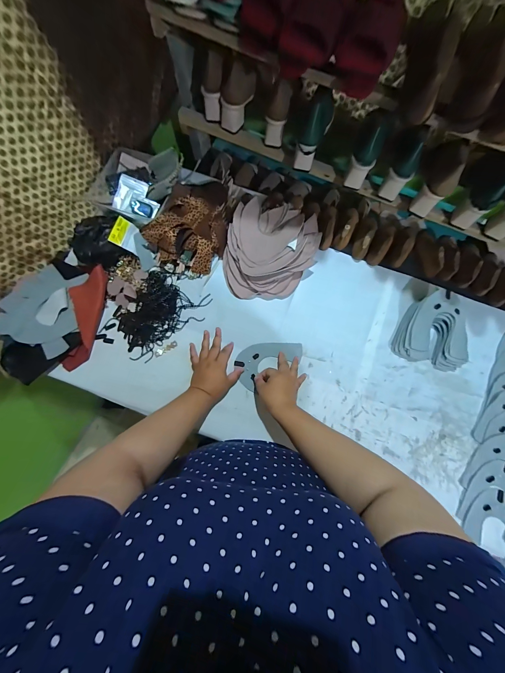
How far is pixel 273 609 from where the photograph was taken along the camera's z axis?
185 mm

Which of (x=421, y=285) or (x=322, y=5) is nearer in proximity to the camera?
(x=322, y=5)

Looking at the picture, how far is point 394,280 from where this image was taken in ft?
2.300

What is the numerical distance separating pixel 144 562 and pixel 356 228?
2.690ft

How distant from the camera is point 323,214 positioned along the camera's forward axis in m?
0.720

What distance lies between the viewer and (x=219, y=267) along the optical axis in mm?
704

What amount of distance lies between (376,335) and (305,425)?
13.46 inches

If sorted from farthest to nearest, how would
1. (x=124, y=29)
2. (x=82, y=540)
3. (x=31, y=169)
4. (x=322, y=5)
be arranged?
(x=124, y=29)
(x=31, y=169)
(x=322, y=5)
(x=82, y=540)

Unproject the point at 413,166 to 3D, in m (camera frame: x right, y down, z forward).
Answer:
(0.361, -0.382, 0.570)

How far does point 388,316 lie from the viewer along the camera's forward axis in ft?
2.220

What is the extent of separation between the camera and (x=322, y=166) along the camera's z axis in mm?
665

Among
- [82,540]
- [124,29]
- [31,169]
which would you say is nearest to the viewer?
[82,540]

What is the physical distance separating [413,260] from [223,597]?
82.7 cm

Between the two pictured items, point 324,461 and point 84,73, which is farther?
point 84,73

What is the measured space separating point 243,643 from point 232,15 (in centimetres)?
81.7

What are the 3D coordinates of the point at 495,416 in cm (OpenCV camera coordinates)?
(59.5, 19.7, 62.2)

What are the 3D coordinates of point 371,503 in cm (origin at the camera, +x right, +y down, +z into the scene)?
(16.6, 23.2, 35.4)

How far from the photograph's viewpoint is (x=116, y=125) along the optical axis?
76.7 centimetres

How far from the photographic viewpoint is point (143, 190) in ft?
2.285

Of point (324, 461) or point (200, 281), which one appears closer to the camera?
point (324, 461)

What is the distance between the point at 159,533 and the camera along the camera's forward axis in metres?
0.223

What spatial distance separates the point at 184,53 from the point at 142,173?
287 millimetres

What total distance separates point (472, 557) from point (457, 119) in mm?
652
